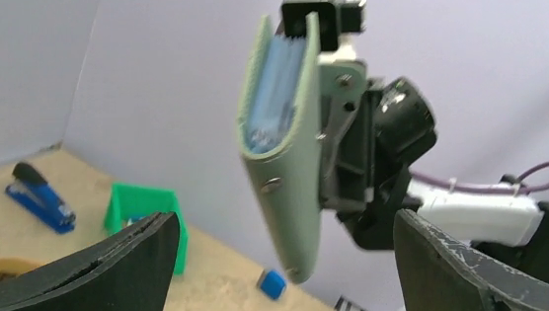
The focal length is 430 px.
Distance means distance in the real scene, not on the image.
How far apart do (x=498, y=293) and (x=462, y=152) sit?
77.0 centimetres

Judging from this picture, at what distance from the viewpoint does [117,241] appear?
0.110m

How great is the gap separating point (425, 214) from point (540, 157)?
475 millimetres

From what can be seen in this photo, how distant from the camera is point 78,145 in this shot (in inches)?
40.26

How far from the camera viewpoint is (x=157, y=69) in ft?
2.939

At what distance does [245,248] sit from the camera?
36.01 inches

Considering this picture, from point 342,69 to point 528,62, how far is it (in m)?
0.606

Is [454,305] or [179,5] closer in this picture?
[454,305]

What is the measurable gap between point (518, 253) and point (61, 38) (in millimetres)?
876

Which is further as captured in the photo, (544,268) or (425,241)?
(544,268)

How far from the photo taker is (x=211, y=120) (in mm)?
876

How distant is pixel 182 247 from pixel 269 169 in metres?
0.648

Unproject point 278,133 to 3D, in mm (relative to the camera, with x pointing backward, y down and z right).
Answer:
(-139, -7, 2)

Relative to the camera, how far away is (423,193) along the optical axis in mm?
421

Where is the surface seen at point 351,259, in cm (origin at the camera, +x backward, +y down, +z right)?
(-85.3, 21.0, 15.7)

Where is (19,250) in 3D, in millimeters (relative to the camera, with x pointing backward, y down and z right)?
(-687, 147, -394)

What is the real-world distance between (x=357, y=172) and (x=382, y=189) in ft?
0.378

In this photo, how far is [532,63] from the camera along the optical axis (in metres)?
0.707

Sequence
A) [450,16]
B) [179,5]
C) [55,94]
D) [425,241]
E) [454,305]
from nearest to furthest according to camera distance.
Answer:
[454,305] → [425,241] → [450,16] → [179,5] → [55,94]

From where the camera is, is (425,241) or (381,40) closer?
(425,241)

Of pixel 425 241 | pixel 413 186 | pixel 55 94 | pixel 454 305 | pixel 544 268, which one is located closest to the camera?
pixel 454 305

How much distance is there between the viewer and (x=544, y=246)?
45.4cm

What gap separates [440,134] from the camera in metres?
0.782
